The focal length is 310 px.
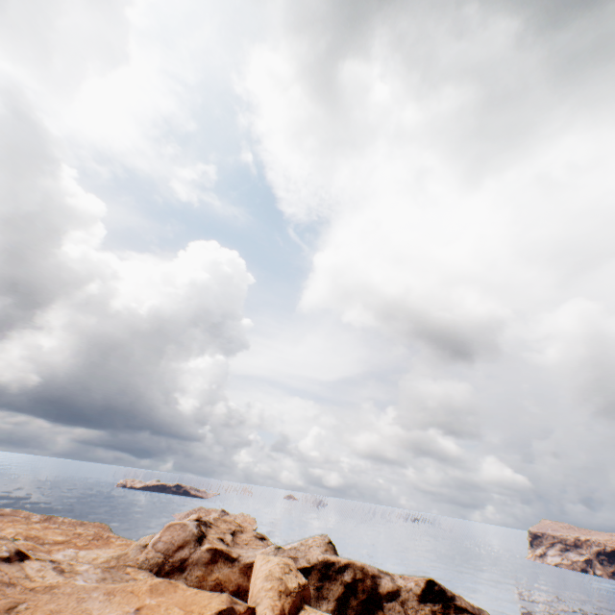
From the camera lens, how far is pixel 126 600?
72.0 feet

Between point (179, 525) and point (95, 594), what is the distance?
1823 centimetres

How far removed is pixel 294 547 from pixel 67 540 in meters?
29.2

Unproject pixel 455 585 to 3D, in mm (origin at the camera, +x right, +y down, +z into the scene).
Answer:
(35617, 67173, 74250)

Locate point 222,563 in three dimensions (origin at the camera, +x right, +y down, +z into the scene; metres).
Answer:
(-9.84, 29.62, 35.56)

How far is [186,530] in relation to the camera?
38.7 m

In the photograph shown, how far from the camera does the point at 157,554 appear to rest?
36625 mm

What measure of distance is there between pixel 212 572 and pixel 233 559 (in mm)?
2357

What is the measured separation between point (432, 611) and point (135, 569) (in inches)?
1323

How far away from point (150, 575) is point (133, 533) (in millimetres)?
53342

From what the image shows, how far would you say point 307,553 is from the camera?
38.9m

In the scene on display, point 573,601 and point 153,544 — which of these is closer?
point 153,544

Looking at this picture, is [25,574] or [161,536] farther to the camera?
[161,536]

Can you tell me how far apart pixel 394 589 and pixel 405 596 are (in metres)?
1.20

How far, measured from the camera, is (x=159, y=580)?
83.4 feet

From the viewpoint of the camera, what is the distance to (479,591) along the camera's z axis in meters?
72.6

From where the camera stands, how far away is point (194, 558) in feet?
118

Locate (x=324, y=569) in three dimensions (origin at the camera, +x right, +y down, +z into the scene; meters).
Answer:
(1.98, 30.82, 36.19)

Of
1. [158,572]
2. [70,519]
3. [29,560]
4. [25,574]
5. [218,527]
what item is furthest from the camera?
[218,527]

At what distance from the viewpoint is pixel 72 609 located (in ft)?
66.8

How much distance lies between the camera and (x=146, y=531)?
7800cm

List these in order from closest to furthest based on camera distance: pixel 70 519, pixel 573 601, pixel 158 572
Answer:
1. pixel 158 572
2. pixel 70 519
3. pixel 573 601

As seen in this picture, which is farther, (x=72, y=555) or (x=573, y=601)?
(x=573, y=601)
